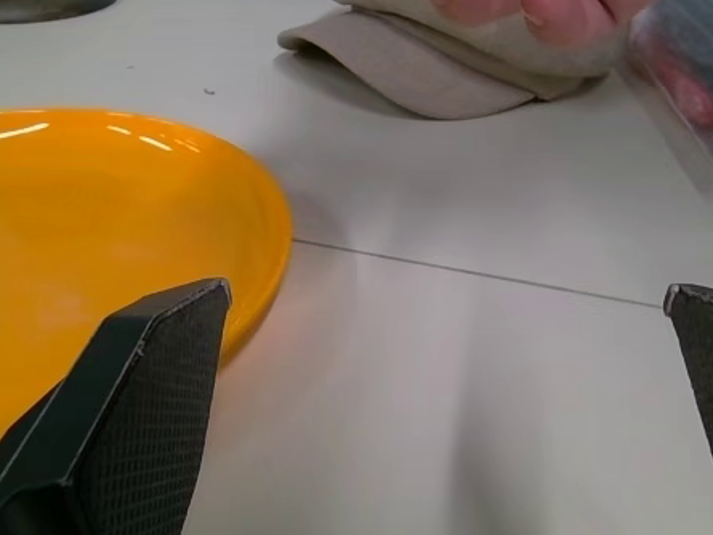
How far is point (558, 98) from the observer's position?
0.486 m

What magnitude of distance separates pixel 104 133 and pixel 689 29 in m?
0.387

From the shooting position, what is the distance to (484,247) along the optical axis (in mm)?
302

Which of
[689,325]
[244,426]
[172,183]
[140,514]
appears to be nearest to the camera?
[140,514]

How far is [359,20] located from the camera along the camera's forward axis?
1.357ft

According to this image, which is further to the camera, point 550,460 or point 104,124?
point 104,124

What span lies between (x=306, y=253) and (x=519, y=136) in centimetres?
20.7

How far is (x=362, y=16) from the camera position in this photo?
1.363 feet

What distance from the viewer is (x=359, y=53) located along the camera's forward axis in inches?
16.13

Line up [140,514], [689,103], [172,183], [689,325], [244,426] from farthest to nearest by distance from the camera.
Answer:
1. [689,103]
2. [172,183]
3. [244,426]
4. [689,325]
5. [140,514]

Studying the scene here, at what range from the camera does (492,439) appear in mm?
205

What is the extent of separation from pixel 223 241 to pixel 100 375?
0.659ft

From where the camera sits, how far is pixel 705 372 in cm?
9.4

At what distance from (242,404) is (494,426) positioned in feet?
0.267

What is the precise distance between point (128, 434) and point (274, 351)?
0.158 metres

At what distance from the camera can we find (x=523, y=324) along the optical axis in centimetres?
25.7

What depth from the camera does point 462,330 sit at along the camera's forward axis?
249 millimetres

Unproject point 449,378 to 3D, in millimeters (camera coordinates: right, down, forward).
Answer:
(32, 39, 226)

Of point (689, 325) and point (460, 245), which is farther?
point (460, 245)

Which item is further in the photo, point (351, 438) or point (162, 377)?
point (351, 438)

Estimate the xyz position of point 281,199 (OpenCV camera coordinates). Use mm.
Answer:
(-31, -28, 266)

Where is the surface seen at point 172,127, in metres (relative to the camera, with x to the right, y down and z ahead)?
(-0.088, -0.067, 0.305)
